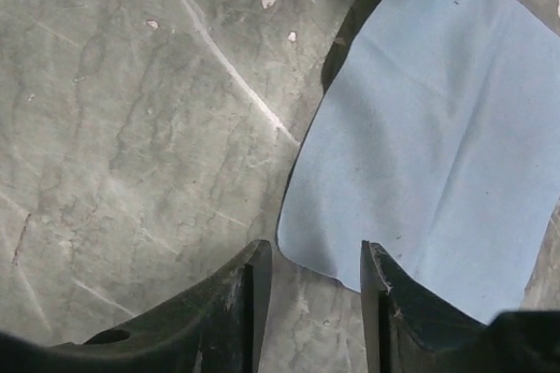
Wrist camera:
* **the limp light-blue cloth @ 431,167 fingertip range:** 67 mm
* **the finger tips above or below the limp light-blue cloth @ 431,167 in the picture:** below
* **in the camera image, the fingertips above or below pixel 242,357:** above
